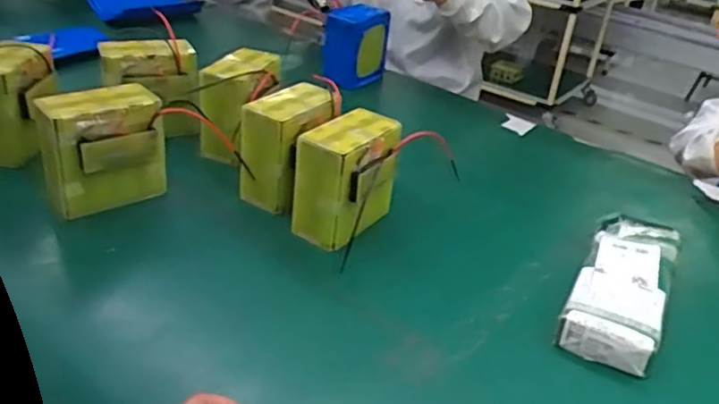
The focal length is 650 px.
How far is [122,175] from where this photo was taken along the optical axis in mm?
816

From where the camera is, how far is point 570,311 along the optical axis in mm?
721

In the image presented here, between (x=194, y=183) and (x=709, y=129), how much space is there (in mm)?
919

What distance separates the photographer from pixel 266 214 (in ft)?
2.94

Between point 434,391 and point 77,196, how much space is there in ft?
1.63

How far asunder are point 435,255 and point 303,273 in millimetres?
172

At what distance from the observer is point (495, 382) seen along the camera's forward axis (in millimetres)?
701

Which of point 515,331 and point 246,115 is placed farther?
point 246,115

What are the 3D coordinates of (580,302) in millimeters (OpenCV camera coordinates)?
(252, 115, 740)

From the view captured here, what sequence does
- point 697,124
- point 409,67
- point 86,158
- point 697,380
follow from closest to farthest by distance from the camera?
point 697,380
point 86,158
point 697,124
point 409,67

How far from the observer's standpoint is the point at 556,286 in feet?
2.73

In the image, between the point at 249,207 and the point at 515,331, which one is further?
the point at 249,207

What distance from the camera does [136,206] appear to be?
0.87 meters

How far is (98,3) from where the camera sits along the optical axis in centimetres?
140.8

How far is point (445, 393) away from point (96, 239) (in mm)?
481

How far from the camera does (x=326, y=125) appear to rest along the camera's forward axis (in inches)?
32.55

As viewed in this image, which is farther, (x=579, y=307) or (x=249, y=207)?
(x=249, y=207)

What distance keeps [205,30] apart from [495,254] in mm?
901

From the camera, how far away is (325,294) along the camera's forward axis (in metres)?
0.79

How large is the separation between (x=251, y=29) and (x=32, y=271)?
2.555ft

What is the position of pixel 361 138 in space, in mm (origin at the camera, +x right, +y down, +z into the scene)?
(3, -79, 809)

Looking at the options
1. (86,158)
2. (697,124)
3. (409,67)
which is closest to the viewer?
(86,158)

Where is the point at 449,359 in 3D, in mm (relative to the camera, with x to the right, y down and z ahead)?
(100, 175, 719)
